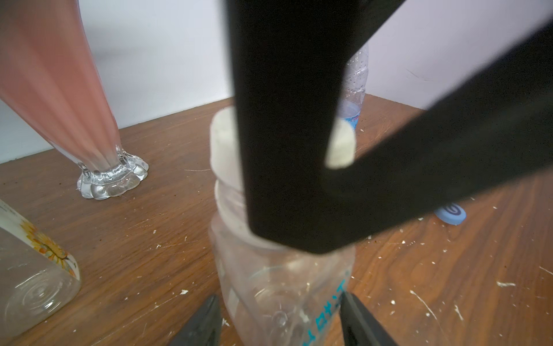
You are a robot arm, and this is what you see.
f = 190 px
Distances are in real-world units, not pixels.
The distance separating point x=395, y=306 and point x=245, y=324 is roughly 0.164m.
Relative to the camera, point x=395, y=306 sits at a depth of 0.181m.
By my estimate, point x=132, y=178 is 0.292m from the camera.
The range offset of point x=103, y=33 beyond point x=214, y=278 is 0.164m.
